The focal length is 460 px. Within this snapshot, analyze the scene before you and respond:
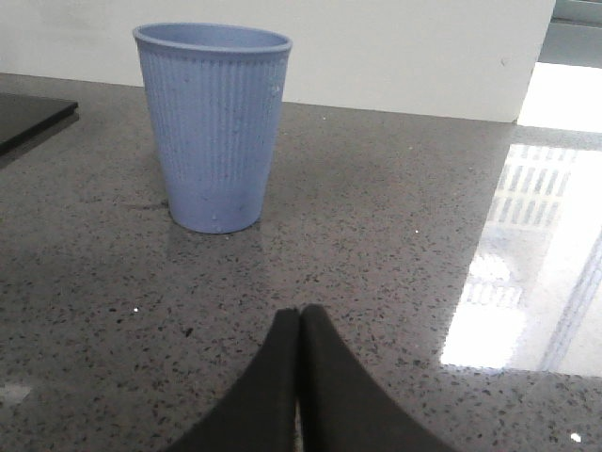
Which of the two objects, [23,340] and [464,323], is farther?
[464,323]

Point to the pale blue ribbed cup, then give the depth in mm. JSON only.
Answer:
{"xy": [214, 123], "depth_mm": 232}

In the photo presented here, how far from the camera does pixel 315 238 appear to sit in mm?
281

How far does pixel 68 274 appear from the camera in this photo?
0.753 feet

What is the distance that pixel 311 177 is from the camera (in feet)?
1.188

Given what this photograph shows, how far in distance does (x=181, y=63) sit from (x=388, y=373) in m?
0.166

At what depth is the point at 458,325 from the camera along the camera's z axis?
0.733ft

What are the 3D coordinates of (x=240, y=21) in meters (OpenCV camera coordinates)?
(-0.070, -0.213, 0.507)

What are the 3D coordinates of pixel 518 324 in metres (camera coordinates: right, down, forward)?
(0.105, 0.053, 0.228)

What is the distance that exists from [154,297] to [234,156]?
0.269ft

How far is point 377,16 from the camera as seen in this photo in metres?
0.498

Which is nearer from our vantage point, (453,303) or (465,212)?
(453,303)

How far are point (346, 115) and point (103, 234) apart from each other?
32.1 centimetres

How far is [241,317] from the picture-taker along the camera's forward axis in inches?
8.38

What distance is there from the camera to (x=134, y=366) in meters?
0.183

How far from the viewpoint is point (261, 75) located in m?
0.227

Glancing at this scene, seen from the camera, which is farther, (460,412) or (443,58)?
(443,58)
